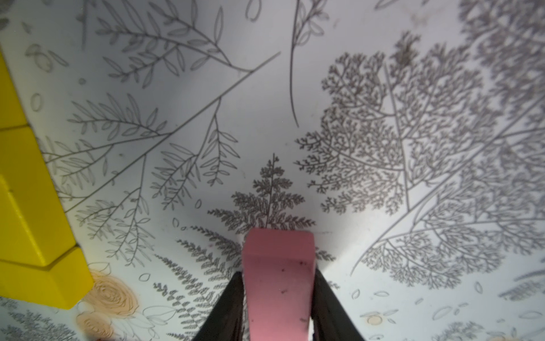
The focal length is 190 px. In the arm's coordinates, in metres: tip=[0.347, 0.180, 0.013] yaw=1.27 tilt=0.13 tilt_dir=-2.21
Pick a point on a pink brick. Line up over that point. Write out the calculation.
Pink brick: pixel (278, 259)
Where the gripper would land: (276, 281)
Offset right in the image ~ 0.003 m
Offset up in the image ~ 0.022 m
Image right, in the arm's axes = (cos(yaw), sin(yaw)) = (cos(1.27), sin(1.27)) = (0.296, 0.955)
Image up, in the arm's axes = (-sin(yaw), cos(yaw)) = (-0.955, 0.296)
Move = offset right * image right + offset up * image up = 0.003 * (0.296, 0.955) + 0.022 * (-0.955, 0.296) = (-0.020, 0.009) m
New position = tip + move = (0.347, 0.180) + (-0.020, 0.009) = (0.327, 0.189) m
Length of the move = sqrt((-0.020)**2 + 0.009**2) = 0.022 m
Lined up to begin with (within 0.02 m)? 0.022 >= 0.02, so no
